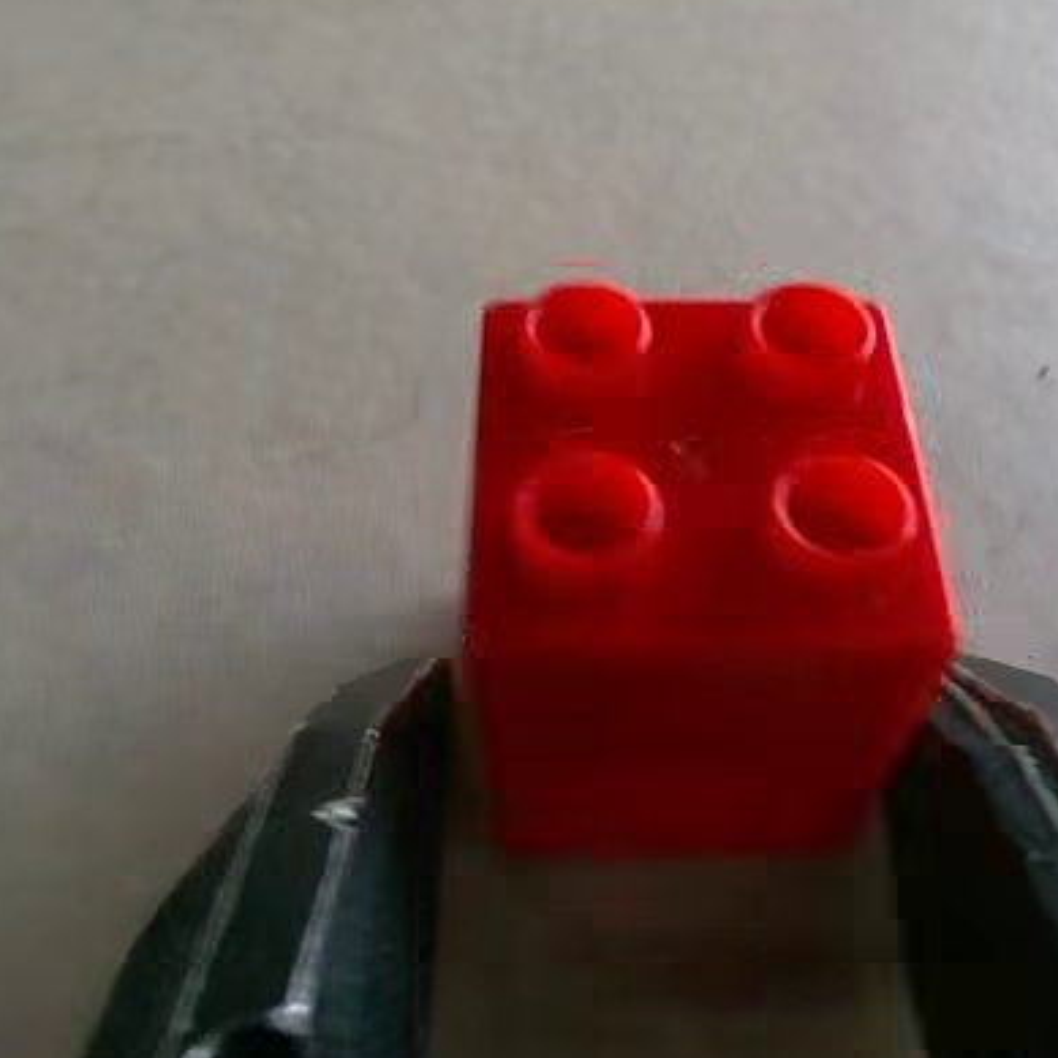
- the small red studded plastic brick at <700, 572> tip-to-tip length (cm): 4.7
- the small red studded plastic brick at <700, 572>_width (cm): 3.2
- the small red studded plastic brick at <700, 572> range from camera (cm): 7.4
